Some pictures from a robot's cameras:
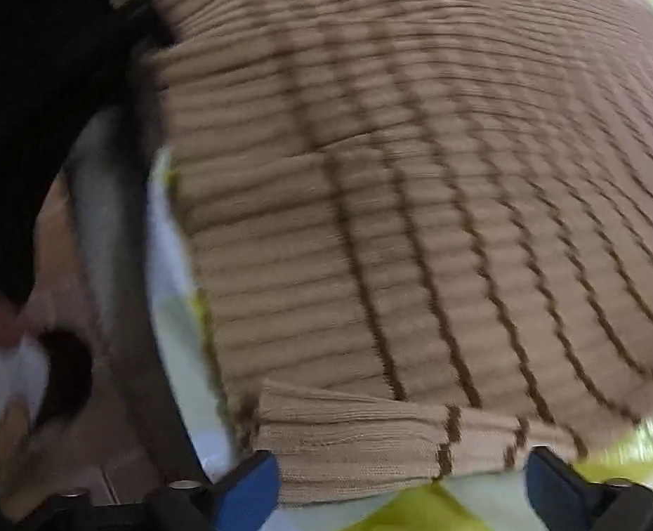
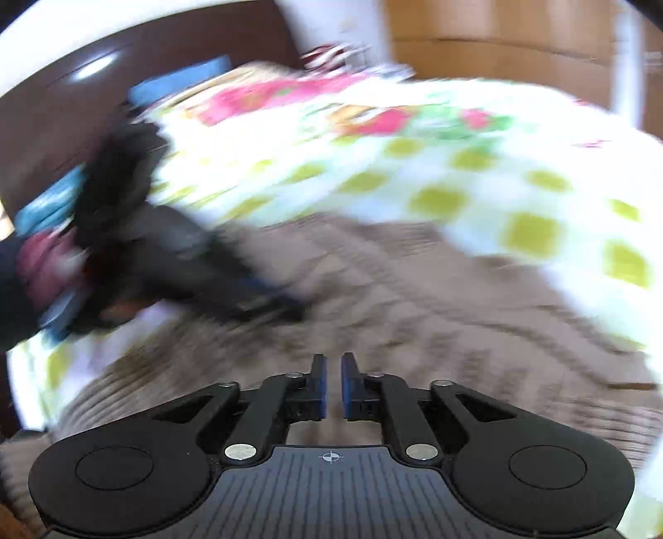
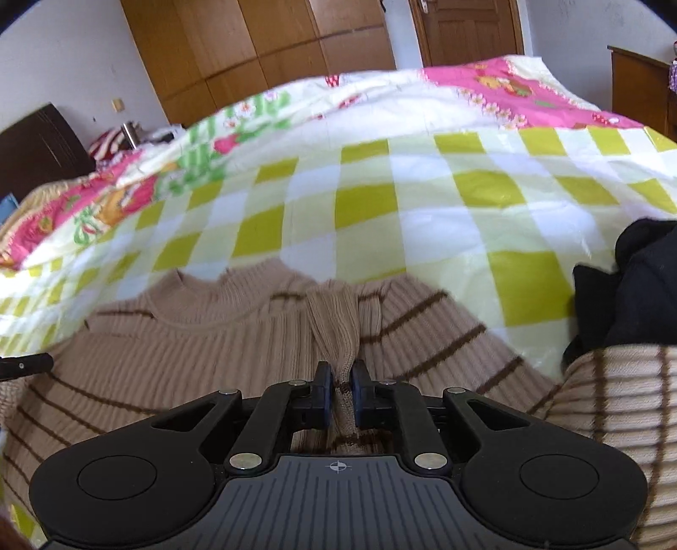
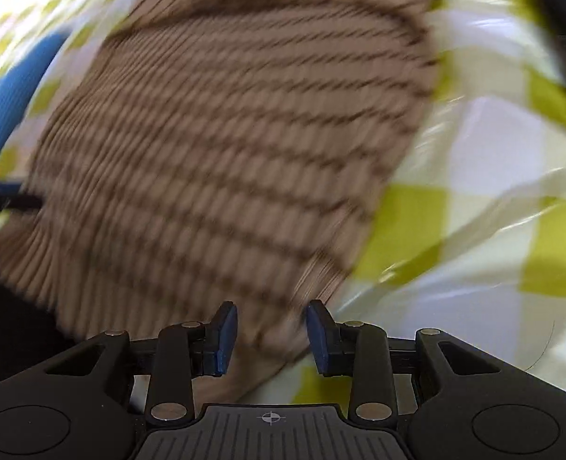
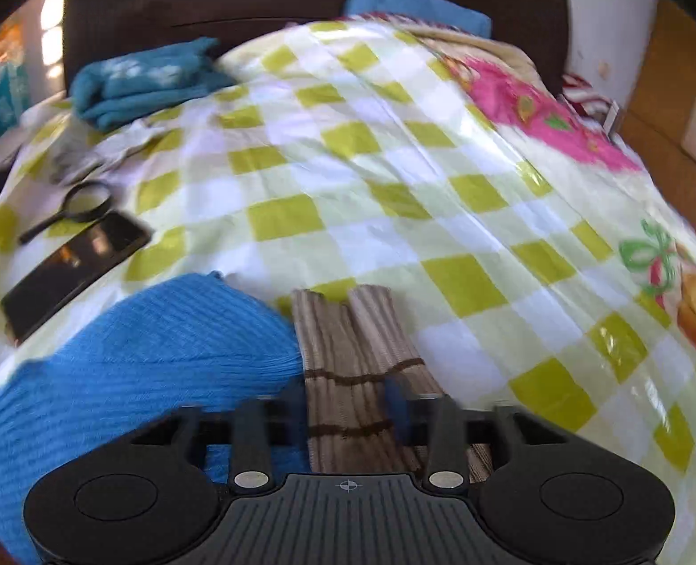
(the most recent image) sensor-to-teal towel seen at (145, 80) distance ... 38 centimeters.
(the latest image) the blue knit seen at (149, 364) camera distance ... 13 centimeters.
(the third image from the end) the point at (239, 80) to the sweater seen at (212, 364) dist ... 218 centimeters.
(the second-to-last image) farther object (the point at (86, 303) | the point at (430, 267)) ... The point at (86, 303).
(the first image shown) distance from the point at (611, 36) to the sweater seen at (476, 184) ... 26 centimeters.
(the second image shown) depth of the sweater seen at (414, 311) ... 22 centimeters.
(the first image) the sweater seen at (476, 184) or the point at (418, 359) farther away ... The sweater seen at (476, 184).
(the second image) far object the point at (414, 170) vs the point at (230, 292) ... The point at (414, 170).
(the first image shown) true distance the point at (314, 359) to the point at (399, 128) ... 12 centimeters.
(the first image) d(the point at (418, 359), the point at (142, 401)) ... 12 centimeters.
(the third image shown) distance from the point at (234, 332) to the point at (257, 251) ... 10 centimeters.
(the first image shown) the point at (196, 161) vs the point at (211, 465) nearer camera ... The point at (211, 465).
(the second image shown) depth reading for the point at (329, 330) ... 23 centimeters.
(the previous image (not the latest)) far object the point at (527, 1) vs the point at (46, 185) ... The point at (46, 185).
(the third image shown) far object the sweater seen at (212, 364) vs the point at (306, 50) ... The point at (306, 50).
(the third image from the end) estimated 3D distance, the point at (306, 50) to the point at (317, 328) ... 207 centimeters.
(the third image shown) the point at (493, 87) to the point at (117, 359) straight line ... 74 centimeters.
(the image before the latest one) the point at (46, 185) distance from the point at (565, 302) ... 40 centimeters.
